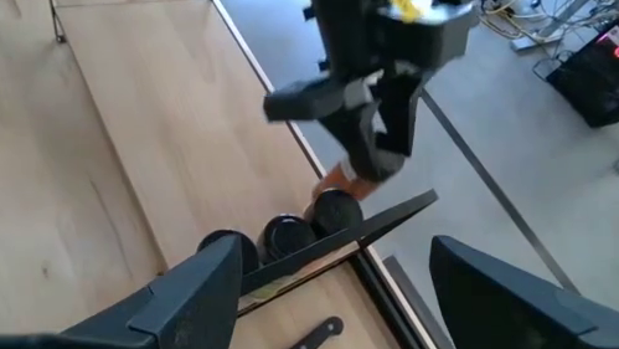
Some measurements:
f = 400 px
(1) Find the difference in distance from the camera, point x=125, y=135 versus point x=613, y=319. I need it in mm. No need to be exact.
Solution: 348 mm more distance.
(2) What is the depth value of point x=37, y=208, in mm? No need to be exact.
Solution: That's 383 mm.
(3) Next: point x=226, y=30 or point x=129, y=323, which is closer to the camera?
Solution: point x=129, y=323
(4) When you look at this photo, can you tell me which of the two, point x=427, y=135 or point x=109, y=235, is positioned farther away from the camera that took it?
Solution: That's point x=427, y=135.
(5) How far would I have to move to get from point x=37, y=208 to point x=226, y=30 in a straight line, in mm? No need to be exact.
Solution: roughly 321 mm
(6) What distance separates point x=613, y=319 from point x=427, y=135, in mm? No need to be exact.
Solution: Roughly 1952 mm.
